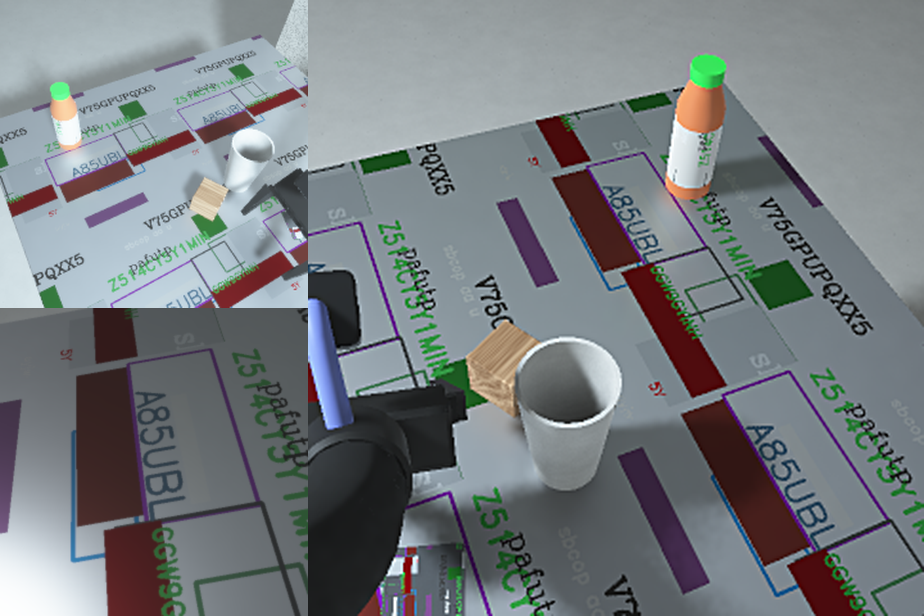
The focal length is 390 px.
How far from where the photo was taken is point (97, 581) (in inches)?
7.73

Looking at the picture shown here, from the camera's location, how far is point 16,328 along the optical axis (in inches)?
14.00

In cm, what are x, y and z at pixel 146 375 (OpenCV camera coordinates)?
(-0.5, -6.2, 29.3)

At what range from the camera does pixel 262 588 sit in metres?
0.18

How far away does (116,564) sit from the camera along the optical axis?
201mm

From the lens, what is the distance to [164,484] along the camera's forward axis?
22.9 cm

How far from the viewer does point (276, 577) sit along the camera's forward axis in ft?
0.60

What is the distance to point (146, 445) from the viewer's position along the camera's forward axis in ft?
0.82

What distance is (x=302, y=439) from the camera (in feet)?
0.77

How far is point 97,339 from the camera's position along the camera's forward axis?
1.080ft
